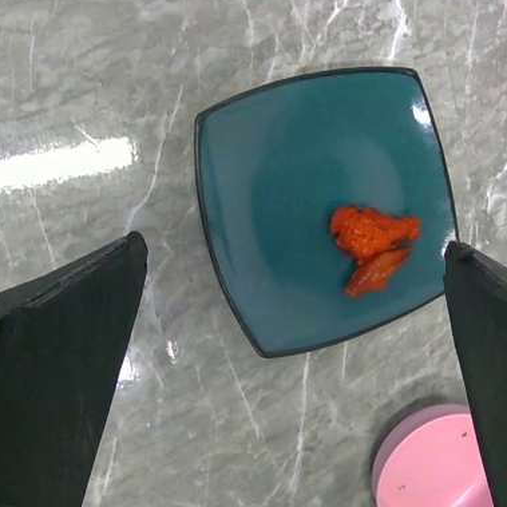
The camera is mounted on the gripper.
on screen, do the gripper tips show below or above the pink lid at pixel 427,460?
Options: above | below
above
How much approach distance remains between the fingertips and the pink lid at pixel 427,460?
1.6 cm.
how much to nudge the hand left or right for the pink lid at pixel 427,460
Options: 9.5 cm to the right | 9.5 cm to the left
9.5 cm to the right
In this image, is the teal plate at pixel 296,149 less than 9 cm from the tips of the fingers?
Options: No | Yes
No
